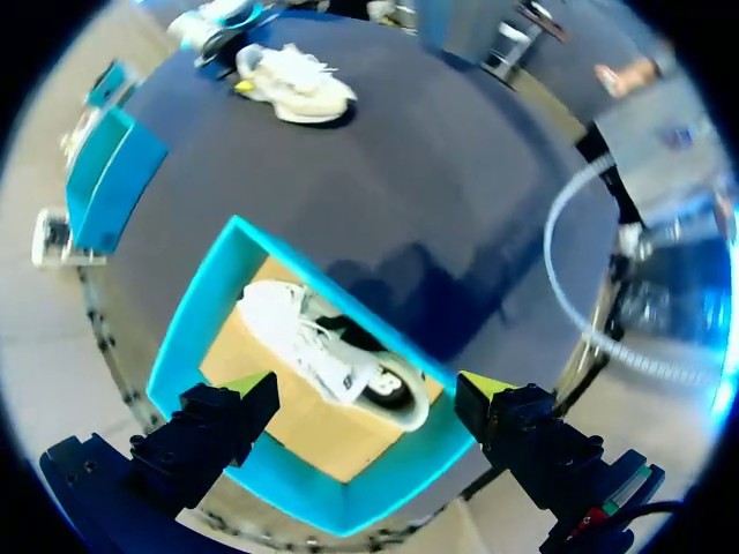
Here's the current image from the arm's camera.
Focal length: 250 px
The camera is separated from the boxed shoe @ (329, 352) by two hundred fifty-eight millimetres.
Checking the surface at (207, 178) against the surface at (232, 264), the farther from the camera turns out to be the surface at (207, 178).
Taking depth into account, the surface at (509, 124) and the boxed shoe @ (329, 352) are five hundred sixty-eight millimetres apart.
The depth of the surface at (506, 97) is three hundred eighty-eight millimetres.
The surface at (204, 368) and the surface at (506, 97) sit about eight hundred seventy-one millimetres from each other.
